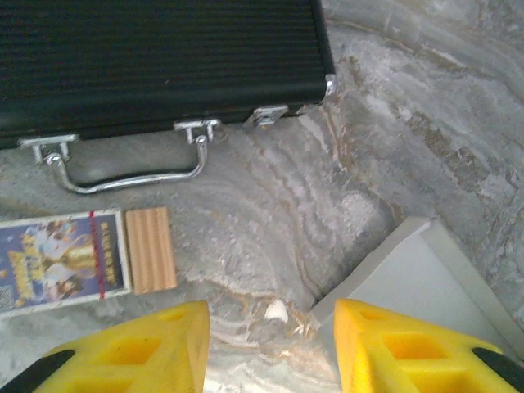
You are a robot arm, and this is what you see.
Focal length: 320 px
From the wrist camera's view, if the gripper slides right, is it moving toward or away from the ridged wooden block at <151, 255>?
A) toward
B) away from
B
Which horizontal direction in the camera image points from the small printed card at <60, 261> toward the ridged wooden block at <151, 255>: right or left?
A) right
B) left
A
